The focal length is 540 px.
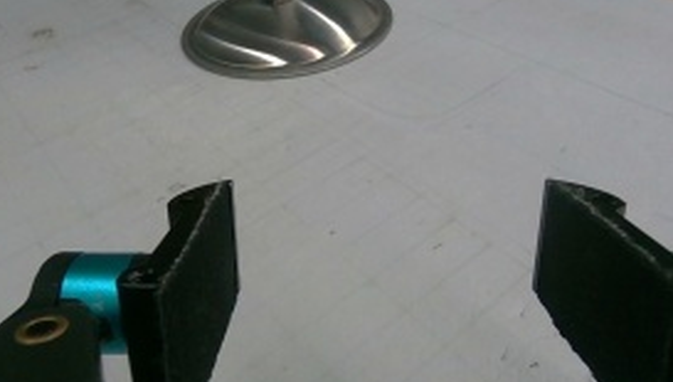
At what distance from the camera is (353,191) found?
250mm

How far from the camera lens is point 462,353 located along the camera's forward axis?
0.604 feet

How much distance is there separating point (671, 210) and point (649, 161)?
0.03 m

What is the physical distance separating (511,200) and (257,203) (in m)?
0.11

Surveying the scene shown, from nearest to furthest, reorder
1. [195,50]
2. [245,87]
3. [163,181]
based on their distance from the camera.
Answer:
[163,181]
[245,87]
[195,50]

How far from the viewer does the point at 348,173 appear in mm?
259

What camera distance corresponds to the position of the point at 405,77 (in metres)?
0.32

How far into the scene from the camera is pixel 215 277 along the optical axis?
0.09 m

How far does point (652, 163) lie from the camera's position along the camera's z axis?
0.25 meters

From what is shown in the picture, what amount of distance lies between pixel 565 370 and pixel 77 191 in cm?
23.2

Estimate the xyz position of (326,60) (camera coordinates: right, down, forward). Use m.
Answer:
(-0.006, -0.081, 0.335)

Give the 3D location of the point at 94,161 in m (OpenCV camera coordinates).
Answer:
(-0.128, -0.016, 0.283)

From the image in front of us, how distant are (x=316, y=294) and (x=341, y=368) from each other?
3.3 centimetres

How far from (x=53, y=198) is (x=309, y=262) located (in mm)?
139

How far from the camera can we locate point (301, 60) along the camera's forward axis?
1.101 ft

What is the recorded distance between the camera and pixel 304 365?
0.608ft

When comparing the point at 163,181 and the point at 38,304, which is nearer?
the point at 38,304

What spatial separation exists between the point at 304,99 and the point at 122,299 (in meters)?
0.25

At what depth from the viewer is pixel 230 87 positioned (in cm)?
32.7

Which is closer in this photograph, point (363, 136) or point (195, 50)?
point (363, 136)

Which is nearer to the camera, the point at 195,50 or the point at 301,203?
the point at 301,203

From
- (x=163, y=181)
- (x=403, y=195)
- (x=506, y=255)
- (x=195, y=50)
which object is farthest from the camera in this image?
(x=195, y=50)

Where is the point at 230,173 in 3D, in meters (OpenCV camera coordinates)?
(-0.053, -0.009, 0.266)
